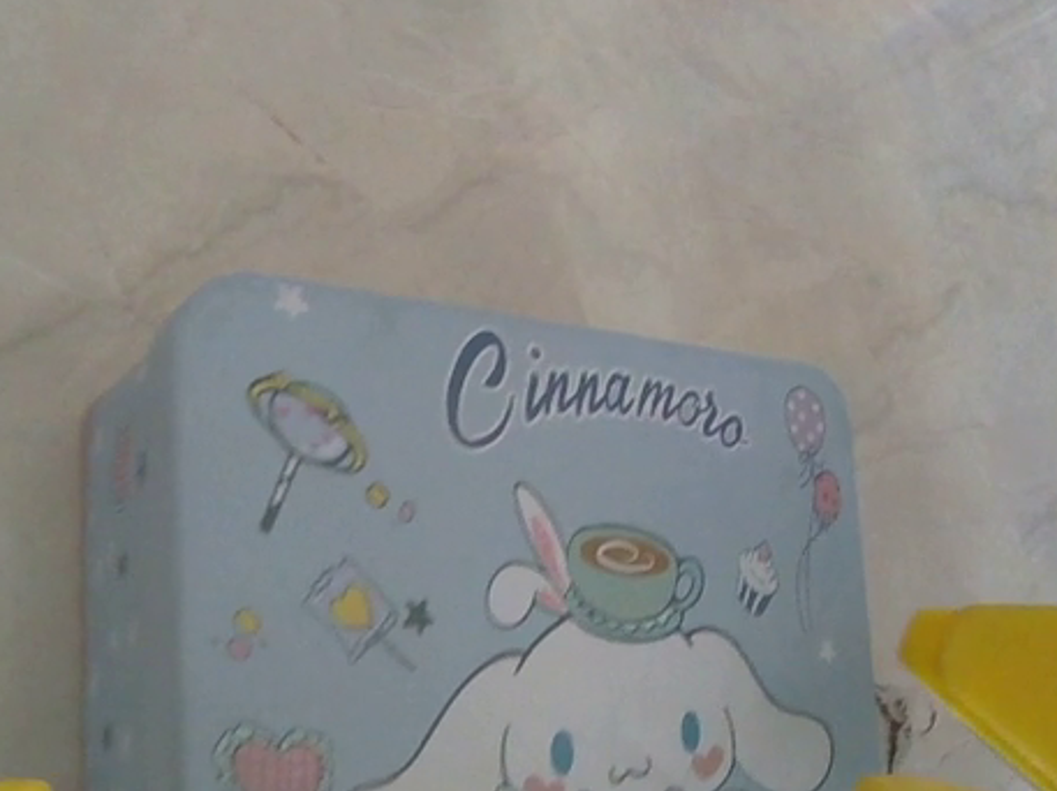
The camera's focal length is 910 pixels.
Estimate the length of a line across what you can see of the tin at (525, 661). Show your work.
True size ≈ 18.2 cm
Opposite edges: (84, 653), (870, 669)
Size in the image = √((870 − 84)² + (669 − 653)²) = 786 px
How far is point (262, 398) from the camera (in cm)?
14.4
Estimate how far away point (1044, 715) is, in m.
0.14
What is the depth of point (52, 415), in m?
0.20
